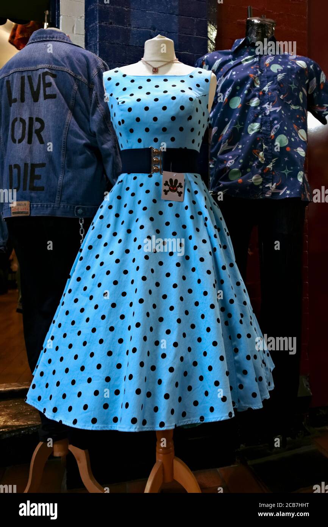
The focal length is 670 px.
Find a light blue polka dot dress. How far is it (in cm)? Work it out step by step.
Position in the image: (153, 289)
Endpoints: (145, 429), (166, 76)
Span in the image = sqrt((166 - 145)^2 + (429 - 76)^2) = 354 px
Actual span: about 108.2 cm
Depth = focal length * actual span / span in the image = 670 * 108.2 / 354 = 204.8 cm
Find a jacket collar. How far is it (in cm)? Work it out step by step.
Position in the image: (49, 36)
Endpoints: (30, 36), (69, 36)
Span in the image = 69 - 30 = 39 px
Actual span: about 14.0 cm
Depth = focal length * actual span / span in the image = 670 * 14.0 / 39 = 240.5 cm
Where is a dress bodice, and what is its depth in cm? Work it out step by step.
Position in the image: (158, 108)
Endpoints: (109, 105), (208, 112)
Span in the image = sqrt((208 - 109)^2 + (112 - 105)^2) = 99 px
Actual span: about 32.4 cm
Depth = focal length * actual span / span in the image = 670 * 32.4 / 99 = 219.3 cm
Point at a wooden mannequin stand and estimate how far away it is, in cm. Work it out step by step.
Position in the image: (60, 452)
Endpoints: (31, 461), (90, 468)
Span in the image = sqrt((90 - 31)^2 + (468 - 461)^2) = 59 px
Actual span: about 20.2 cm
Depth = focal length * actual span / span in the image = 670 * 20.2 / 59 = 229.4 cm
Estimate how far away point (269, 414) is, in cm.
288.5
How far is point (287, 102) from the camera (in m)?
2.693
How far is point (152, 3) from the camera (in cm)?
280.1
